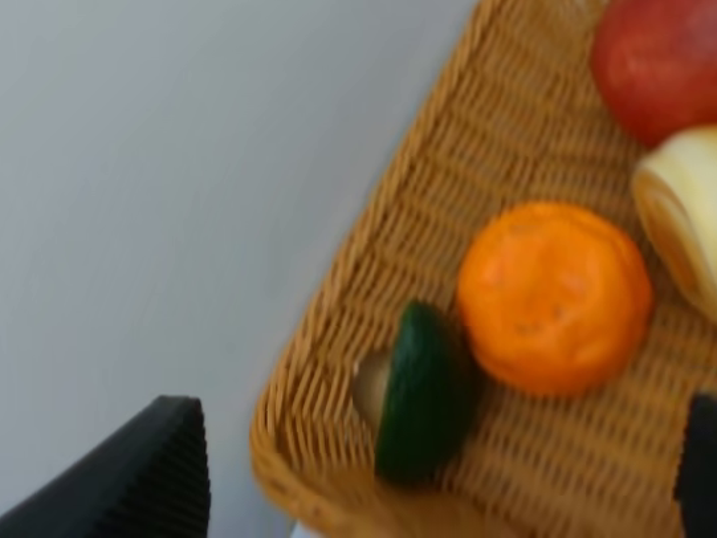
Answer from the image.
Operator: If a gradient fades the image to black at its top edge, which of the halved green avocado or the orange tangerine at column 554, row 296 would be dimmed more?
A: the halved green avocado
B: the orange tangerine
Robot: B
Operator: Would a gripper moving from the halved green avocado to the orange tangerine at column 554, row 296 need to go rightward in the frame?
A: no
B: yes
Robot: B
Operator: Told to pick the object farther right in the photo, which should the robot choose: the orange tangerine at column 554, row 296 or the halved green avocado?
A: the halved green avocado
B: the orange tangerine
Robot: B
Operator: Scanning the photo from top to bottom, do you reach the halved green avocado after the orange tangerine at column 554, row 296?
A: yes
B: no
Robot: A
